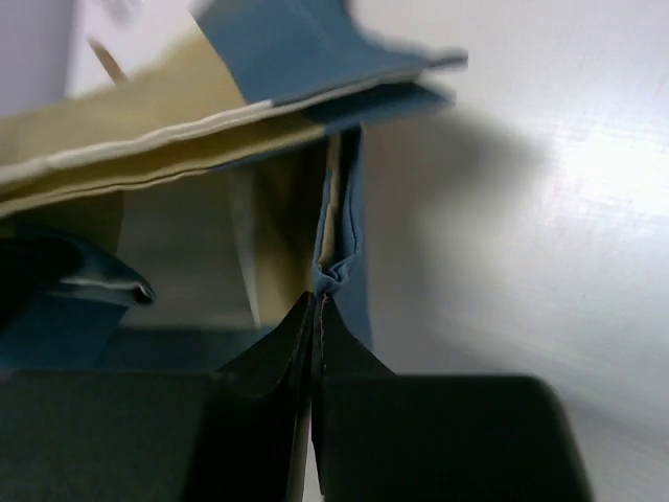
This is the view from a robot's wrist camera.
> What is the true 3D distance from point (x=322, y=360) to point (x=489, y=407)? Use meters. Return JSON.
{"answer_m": 0.06}
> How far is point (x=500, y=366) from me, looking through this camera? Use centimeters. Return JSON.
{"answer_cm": 23}
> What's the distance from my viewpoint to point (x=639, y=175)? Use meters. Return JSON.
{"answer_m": 0.20}
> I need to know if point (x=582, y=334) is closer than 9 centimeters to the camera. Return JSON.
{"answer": false}
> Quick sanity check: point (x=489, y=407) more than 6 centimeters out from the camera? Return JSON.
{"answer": false}
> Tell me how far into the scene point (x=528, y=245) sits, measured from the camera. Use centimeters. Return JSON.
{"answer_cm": 22}
